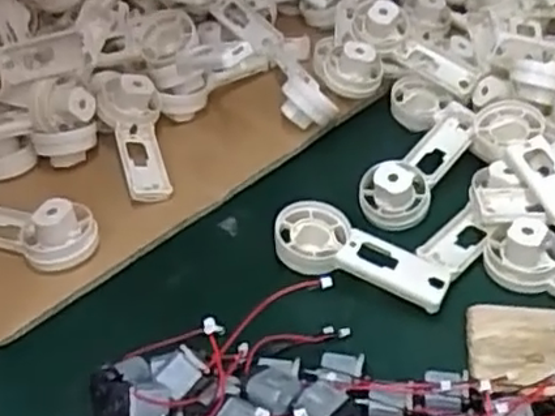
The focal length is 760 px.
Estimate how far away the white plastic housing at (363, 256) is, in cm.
39.8
